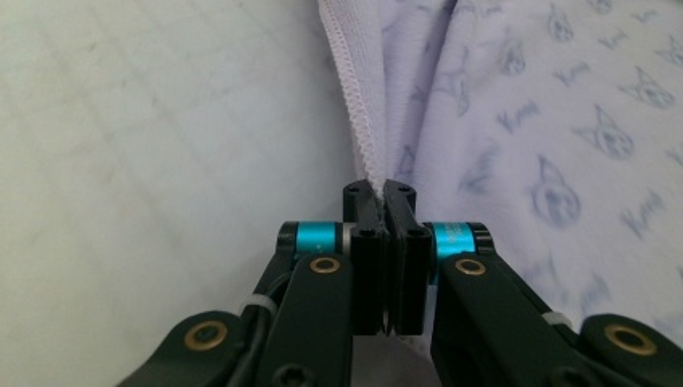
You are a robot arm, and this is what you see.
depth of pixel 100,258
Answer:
9.7 centimeters
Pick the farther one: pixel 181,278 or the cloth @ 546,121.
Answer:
The cloth @ 546,121
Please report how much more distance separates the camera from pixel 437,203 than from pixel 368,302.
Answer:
3.1 centimeters
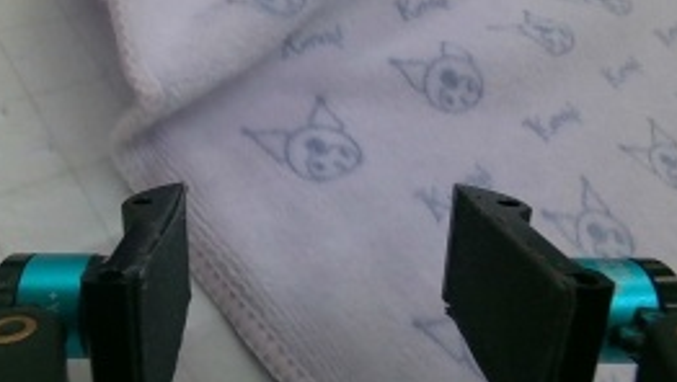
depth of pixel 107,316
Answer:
6.6 centimeters
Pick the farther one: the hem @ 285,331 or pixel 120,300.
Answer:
The hem @ 285,331
